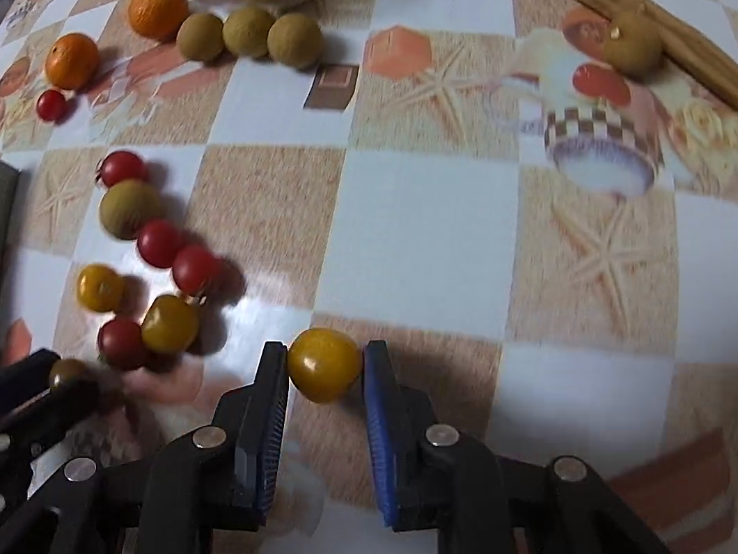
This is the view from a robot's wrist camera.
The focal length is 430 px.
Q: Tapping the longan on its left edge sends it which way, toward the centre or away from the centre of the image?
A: away from the centre
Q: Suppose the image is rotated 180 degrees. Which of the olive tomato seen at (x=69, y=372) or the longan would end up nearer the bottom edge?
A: the longan
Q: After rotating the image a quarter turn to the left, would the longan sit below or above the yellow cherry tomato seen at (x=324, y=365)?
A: above
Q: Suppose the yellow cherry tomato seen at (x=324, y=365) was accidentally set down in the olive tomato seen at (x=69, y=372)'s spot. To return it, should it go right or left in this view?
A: right
